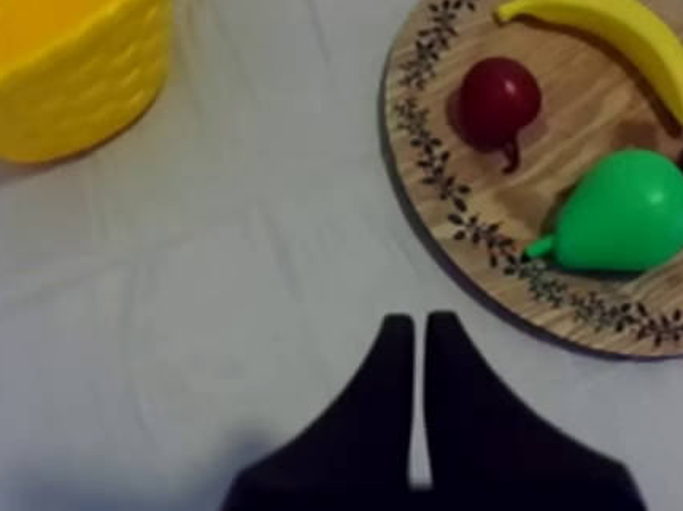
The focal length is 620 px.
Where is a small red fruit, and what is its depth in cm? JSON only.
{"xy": [499, 96], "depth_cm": 35.2}
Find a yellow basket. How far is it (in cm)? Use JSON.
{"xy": [115, 96], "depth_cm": 33.4}
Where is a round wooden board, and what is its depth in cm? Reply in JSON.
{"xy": [577, 96], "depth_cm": 40.8}
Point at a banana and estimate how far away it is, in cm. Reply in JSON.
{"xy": [625, 27], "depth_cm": 39.7}
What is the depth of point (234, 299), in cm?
34.1
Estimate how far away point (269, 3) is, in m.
0.430
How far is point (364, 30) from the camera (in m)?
0.422
